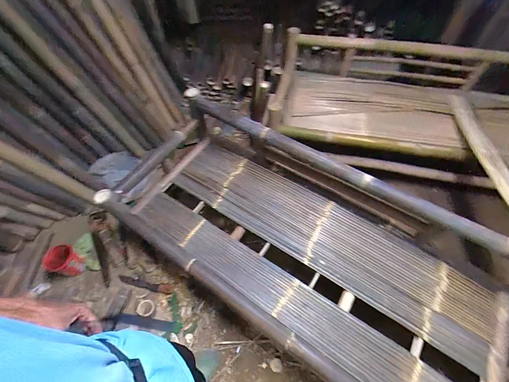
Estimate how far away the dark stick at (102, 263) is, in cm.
143.6
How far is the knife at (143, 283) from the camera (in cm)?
134.2
